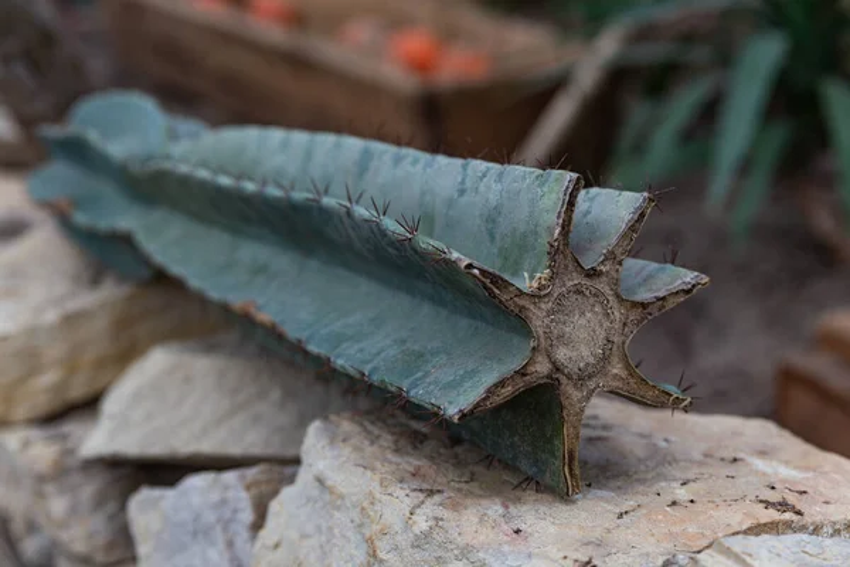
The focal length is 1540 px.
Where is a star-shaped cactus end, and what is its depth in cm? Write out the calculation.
Pixel: (590, 312)
Opposite edges: (564, 491), (618, 193)
Apparent size = √((618 − 564)² + (491 − 193)²) = 303 px
Real size ≈ 14.0 cm
Distance = focal length × real size / apparent size = 1540 × 14.0 / 303 = 71.2 cm
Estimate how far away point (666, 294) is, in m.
0.727
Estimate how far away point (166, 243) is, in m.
0.966
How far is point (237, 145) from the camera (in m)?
0.930
